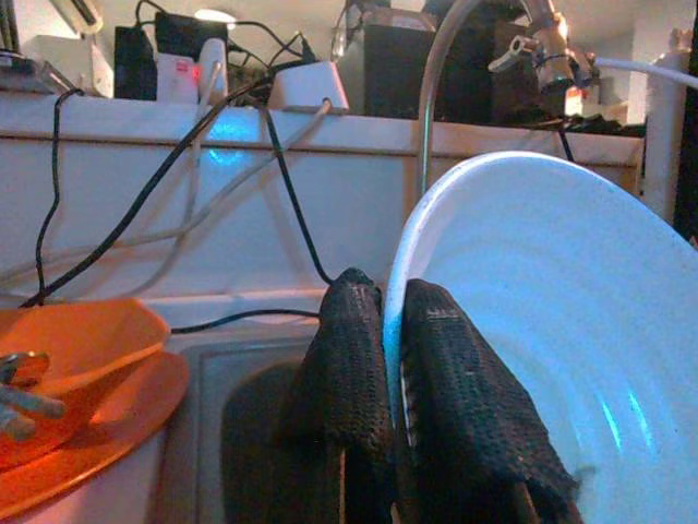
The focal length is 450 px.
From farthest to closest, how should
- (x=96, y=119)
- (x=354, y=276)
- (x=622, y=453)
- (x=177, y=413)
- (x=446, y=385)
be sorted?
(x=96, y=119)
(x=177, y=413)
(x=622, y=453)
(x=354, y=276)
(x=446, y=385)

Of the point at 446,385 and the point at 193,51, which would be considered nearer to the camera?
the point at 446,385

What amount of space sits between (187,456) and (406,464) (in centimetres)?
24.7

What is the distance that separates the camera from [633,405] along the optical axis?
0.526 feet

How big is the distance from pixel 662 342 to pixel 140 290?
47.5 centimetres

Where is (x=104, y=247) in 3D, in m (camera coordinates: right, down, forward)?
(-0.215, -0.018, 0.390)

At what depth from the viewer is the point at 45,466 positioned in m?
0.246

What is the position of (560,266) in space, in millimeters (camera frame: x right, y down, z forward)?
(80, 0, 166)

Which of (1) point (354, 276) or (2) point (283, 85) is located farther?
(2) point (283, 85)

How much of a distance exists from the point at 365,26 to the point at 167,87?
0.290m

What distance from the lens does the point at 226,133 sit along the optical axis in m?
0.475

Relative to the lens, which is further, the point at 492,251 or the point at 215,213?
the point at 215,213

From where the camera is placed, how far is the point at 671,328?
0.522 feet

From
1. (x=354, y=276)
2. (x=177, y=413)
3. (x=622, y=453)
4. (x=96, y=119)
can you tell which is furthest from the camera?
(x=96, y=119)

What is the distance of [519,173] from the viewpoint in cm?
14.1

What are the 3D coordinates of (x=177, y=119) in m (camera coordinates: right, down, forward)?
(-0.177, -0.154, 0.457)

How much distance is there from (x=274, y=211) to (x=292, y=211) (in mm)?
22

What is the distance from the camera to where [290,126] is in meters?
0.487

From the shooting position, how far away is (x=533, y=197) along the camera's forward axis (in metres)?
0.151

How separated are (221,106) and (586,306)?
0.410 m

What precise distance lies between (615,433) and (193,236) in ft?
1.456

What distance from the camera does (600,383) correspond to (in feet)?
0.544

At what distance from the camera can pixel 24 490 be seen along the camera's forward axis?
0.741 feet
